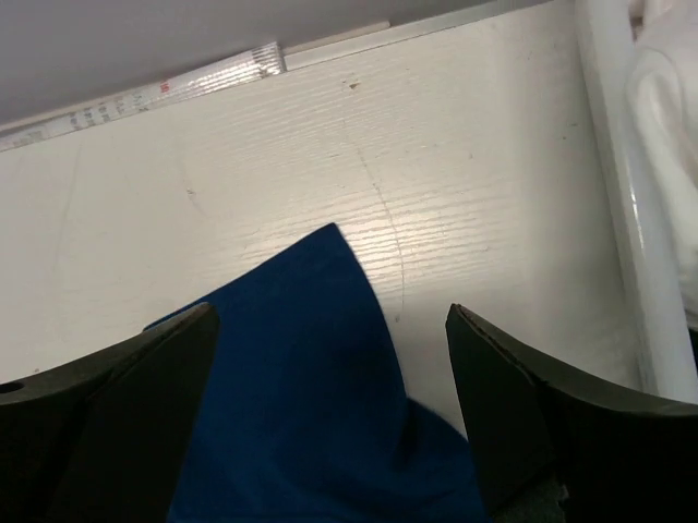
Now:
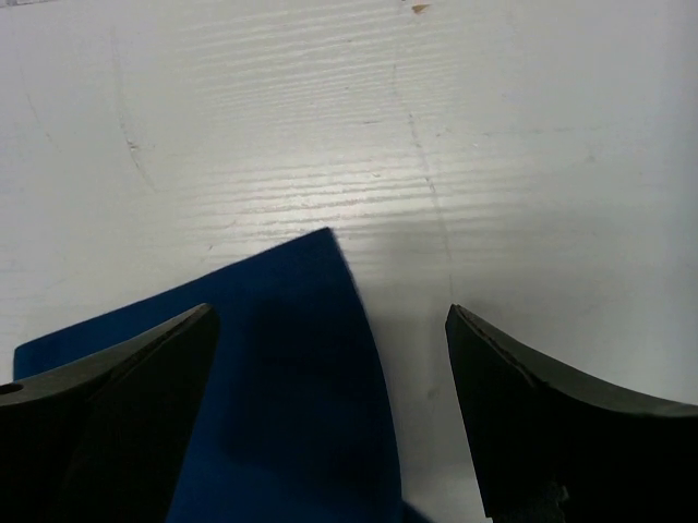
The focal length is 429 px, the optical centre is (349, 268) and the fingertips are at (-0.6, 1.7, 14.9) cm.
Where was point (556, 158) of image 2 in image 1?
[450, 159]
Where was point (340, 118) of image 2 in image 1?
[316, 156]
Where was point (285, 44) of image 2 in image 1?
[277, 118]
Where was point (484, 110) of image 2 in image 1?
[401, 138]
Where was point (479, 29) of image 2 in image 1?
[390, 92]
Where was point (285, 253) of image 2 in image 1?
[303, 246]
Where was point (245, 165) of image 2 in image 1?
[262, 193]
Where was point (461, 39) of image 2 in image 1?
[381, 99]
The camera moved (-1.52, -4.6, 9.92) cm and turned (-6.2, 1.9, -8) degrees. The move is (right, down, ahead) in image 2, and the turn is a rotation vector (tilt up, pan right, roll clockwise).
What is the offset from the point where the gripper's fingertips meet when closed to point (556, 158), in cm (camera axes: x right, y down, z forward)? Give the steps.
Match in image 1: (450, 159)
Lens distortion: small
With the camera's turn undone = (450, 159) rotated by (6.2, -1.9, 8) degrees = (456, 124)
Parallax in x = 456 − 556 = -100 px
Pixels from centre = 456 − 349 = 107 px
Depth = (focal length × move right − pixels from centre × move ahead) ÷ parallax = (429 × (-1.52) − 107 × 9.92) ÷ (-100) = (-652.08 − 1061.44) ÷ (-100) = -1713.52 ÷ (-100) = 17.1 cm
Right of the camera = (x − centre x) × depth ÷ focal length = (556 − 349) × 17.1 ÷ 429 = 8.3 cm
Down from the camera = (y − centre y) × depth ÷ focal length = (158 − 268) × 17.1 ÷ 429 = -4.4 cm
From the fingertips = (right, down, depth) − fingertips = (8.3, -4.4, 17.1) − (-0.6, 1.7, 14.9) = (8.9, -6.1, 2.2) cm
Between the fingers? no
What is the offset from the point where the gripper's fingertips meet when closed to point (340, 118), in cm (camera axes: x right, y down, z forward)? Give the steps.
Match in image 1: (316, 156)
Lens distortion: small
With the camera's turn undone = (316, 156) rotated by (6.2, -1.9, 8) degrees = (320, 100)
Parallax in x = 320 − 340 = -20 px
Pixels from centre = 320 − 349 = -29 px
Depth = (focal length × move right − pixels from centre × move ahead) ÷ parallax = (429 × (-1.52) − (-29) × 9.92) ÷ (-20) = (-652.08 − (-287.68)) ÷ (-20) = -364.4 ÷ (-20) = 18.2 cm
Right of the camera = (x − centre x) × depth ÷ focal length = (340 − 349) × 18.2 ÷ 429 = -0.4 cm
Down from the camera = (y − centre y) × depth ÷ focal length = (118 − 268) × 18.2 ÷ 429 = -6.4 cm
From the fingertips = (right, down, depth) − fingertips = (-0.4, -6.4, 18.2) − (-0.6, 1.7, 14.9) = (0.2, -8.1, 3.3) cm
Between the fingers? no
